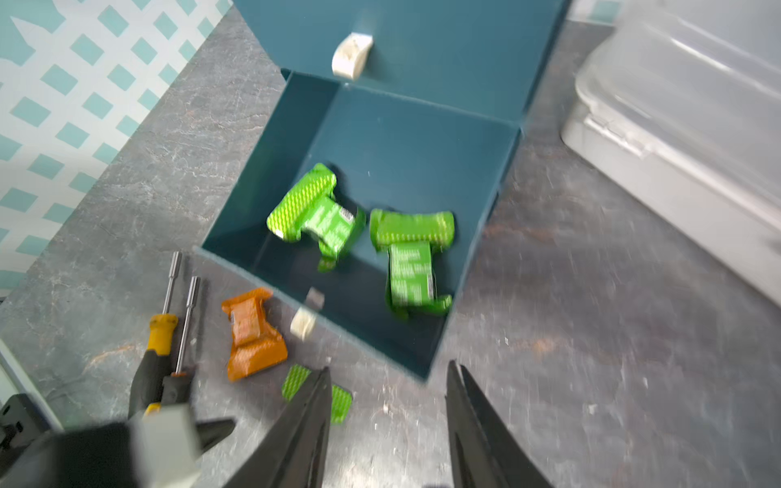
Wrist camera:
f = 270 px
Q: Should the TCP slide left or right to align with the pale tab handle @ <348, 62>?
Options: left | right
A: left
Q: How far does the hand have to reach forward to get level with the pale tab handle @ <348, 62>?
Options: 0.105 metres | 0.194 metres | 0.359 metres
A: 0.105 metres
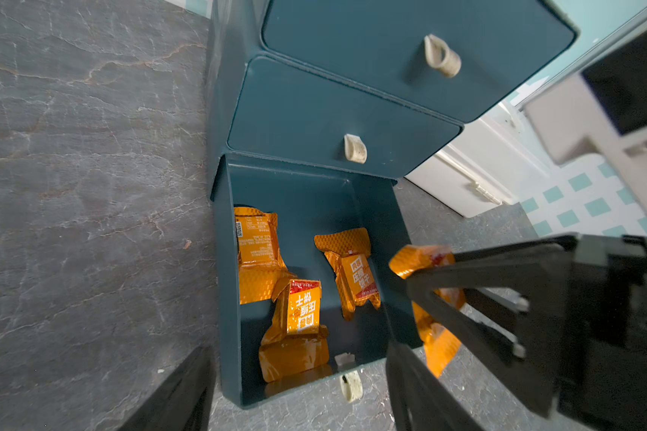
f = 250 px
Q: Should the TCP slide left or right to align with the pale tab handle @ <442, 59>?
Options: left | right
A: right
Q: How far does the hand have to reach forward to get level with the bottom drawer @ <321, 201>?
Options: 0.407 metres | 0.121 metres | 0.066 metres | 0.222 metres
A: 0.222 metres
